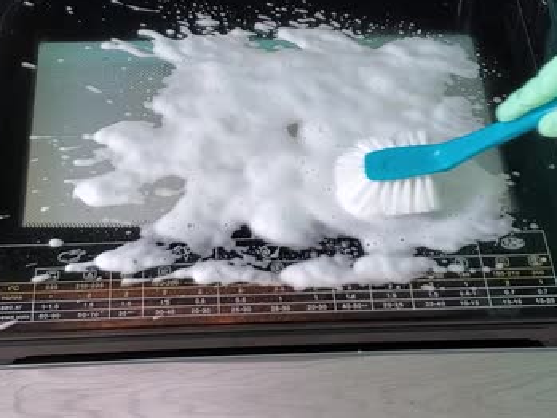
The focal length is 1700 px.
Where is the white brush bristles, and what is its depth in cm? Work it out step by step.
Position in the image: (382, 190)
Edges: (335, 174), (438, 195)
Size in pixels = √((438 - 335)² + (195 - 174)²) = 105 px
True size ≈ 8.3 cm
Depth = focal length × true size / size in pixels = 1700 × 8.3 / 105 = 134.4 cm
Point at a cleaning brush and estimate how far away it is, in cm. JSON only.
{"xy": [422, 160], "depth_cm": 136.1}
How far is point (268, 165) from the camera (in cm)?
137.9
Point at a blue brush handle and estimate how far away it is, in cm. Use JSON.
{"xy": [460, 145], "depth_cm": 134.8}
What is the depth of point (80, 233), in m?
1.33
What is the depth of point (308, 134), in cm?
140.3
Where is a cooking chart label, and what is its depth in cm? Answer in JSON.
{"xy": [189, 302], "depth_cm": 130.1}
